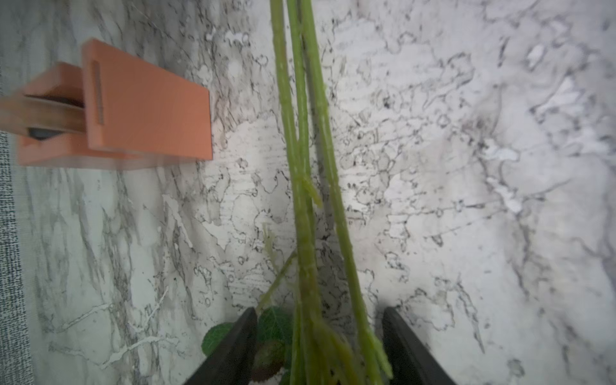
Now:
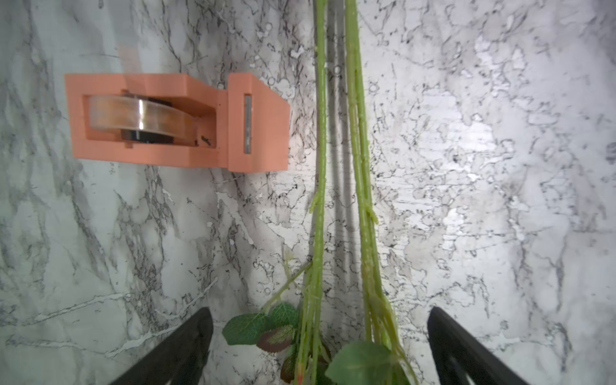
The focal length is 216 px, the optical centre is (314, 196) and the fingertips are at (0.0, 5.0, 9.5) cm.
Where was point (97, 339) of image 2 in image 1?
[94, 350]
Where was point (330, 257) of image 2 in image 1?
[261, 257]
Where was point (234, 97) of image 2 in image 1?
[86, 69]
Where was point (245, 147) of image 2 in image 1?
[97, 118]
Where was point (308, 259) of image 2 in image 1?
[240, 262]
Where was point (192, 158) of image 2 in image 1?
[73, 145]
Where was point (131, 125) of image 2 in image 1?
[18, 123]
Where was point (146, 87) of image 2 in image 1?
[37, 85]
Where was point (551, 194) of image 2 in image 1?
[555, 124]
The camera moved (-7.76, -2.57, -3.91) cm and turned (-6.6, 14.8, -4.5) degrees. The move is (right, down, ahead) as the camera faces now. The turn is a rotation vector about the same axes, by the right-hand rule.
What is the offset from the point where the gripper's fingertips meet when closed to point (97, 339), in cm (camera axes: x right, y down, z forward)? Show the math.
Same point in image 1: (94, 350)
Lens distortion: small
Corrected for the turn = (94, 350) rotated by (6.6, -14.8, 4.5) degrees = (-50, 341)
Disparity in x = -50 - 97 = -147 px
Pixels from centre = -50 - 314 = -364 px
Depth = (focal length × move right - pixels from centre × move ahead) / disparity = (216 × (-7.76) - (-364) × (-3.91)) / (-147) = (-1676.16 - 1423.24) / (-147) = -3099.4 / (-147) = 21.1 cm
Right of the camera ≈ -21.5 cm
Down from the camera ≈ 13.1 cm
From the fingertips = (right, down, depth) - fingertips = (-21.5, 13.1, 21.1) - (0.0, 5.0, 9.5) = (-21.5, 8.1, 11.6) cm
Is that point where the fingertips would close? no
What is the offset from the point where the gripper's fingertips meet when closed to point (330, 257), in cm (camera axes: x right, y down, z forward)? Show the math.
Same point in image 1: (261, 257)
Lens distortion: small
Corrected for the turn = (261, 257) rotated by (6.6, -14.8, 4.5) degrees = (194, 229)
Disparity in x = 194 - 330 = -136 px
Pixels from centre = 194 - 314 = -120 px
Depth = (focal length × move right - pixels from centre × move ahead) / disparity = (216 × (-7.76) - (-120) × (-3.91)) / (-136) = (-1676.16 - 469.2) / (-136) = -2145.36 / (-136) = 15.8 cm
Right of the camera ≈ 1.2 cm
Down from the camera ≈ 4.2 cm
From the fingertips = (right, down, depth) - fingertips = (1.2, 4.2, 15.8) - (0.0, 5.0, 9.5) = (1.2, -0.8, 6.3) cm
Is that point where the fingertips would close? no
